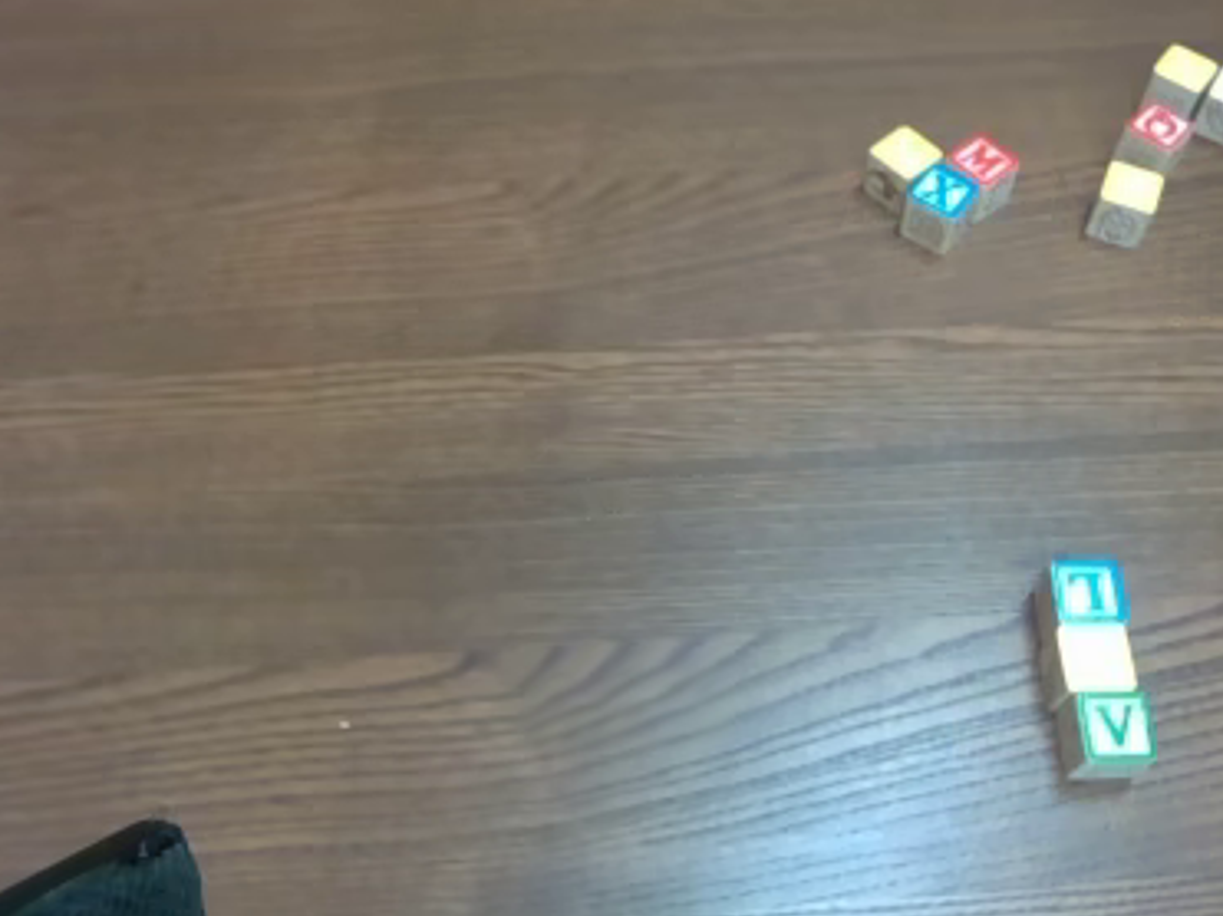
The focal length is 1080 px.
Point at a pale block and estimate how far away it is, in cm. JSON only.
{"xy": [901, 156], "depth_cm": 58.5}
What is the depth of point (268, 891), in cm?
43.1
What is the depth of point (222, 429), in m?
0.530
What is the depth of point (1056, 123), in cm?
64.4
